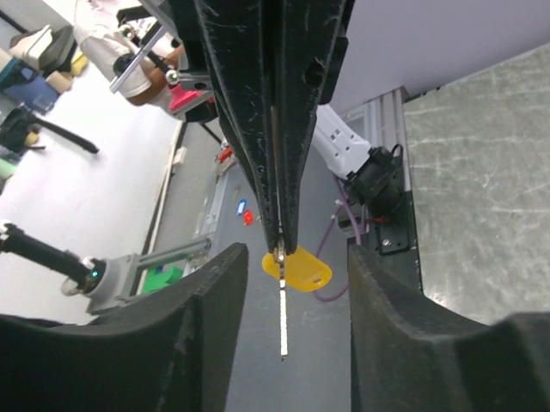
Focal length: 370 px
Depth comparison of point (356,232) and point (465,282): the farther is point (356,232).
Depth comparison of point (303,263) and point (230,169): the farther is point (230,169).
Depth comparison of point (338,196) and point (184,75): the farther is point (338,196).
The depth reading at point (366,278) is 101 mm.
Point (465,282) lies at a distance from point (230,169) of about 714 mm.
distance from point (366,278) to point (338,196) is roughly 659 mm
